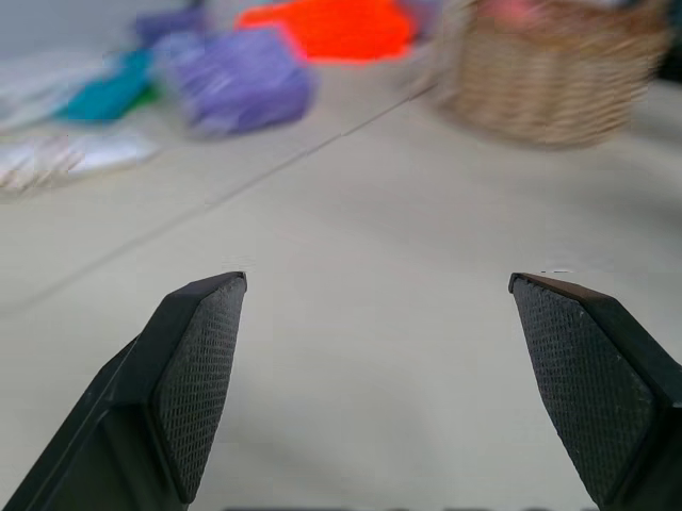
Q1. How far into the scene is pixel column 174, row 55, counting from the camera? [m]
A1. 0.376

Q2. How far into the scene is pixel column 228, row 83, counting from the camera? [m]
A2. 0.370

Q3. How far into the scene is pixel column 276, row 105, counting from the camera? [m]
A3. 0.392

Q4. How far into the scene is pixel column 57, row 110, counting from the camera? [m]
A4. 0.398

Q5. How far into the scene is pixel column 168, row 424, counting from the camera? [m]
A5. 0.061

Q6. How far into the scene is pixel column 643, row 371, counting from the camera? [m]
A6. 0.061

